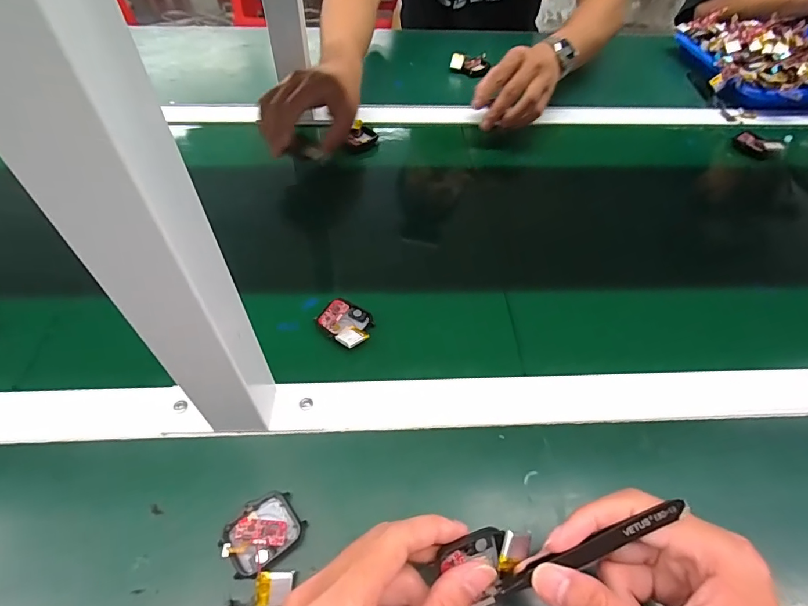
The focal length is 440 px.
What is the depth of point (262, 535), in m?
0.270
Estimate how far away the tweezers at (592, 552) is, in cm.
22.6
